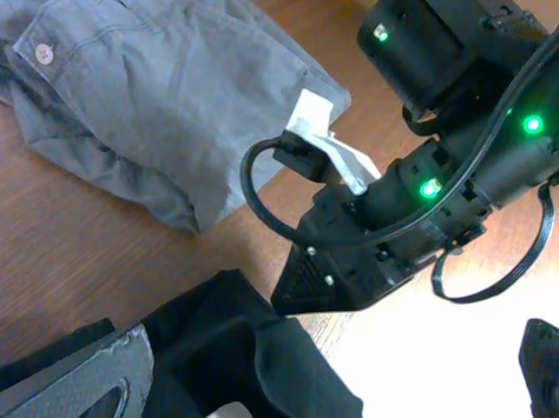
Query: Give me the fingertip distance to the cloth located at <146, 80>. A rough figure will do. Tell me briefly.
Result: It measures 304 millimeters.
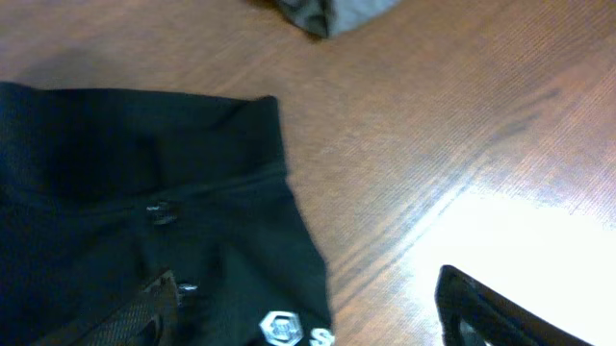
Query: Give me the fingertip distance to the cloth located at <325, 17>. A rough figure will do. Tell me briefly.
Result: It measures 205 millimeters.
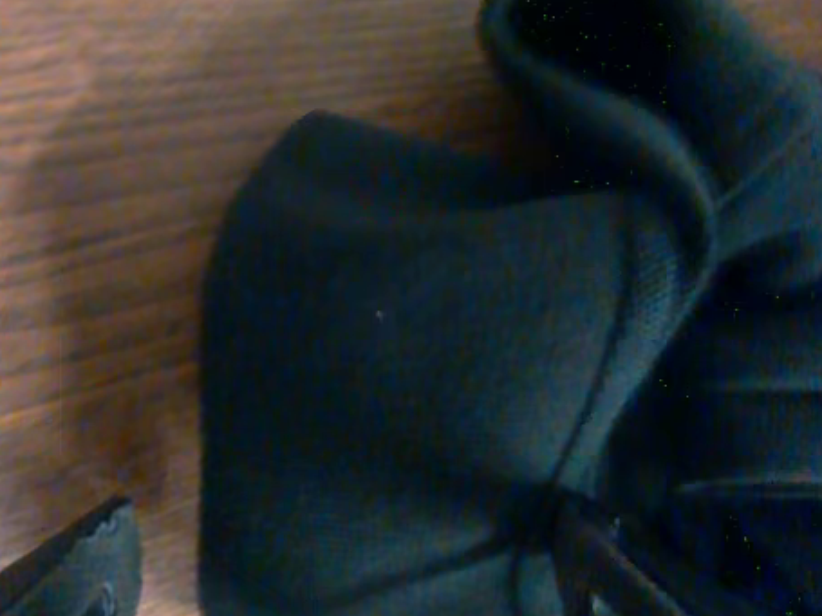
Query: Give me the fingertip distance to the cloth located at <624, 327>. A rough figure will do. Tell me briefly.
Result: It measures 54 millimeters.
